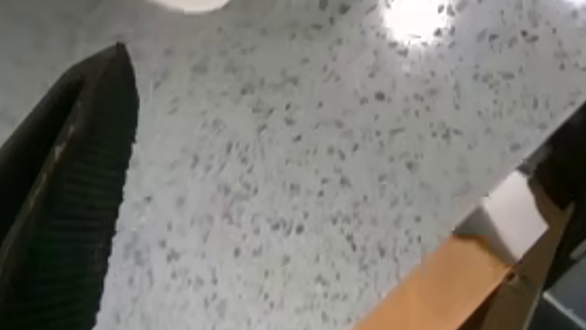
The depth of the spot at (187, 136) is 24.3 cm.
The depth of the spot at (356, 195) is 25.4 cm.
The depth of the spot at (299, 102) is 23.6 cm.
